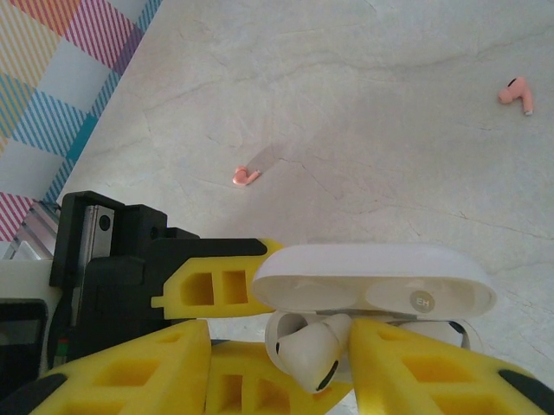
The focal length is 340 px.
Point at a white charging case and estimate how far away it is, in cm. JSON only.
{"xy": [373, 290], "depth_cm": 8.8}
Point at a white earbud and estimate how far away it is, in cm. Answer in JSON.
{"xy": [305, 349], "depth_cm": 9.0}
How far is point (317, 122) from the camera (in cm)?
36.9
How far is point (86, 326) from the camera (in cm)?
10.8
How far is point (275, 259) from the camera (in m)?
0.09
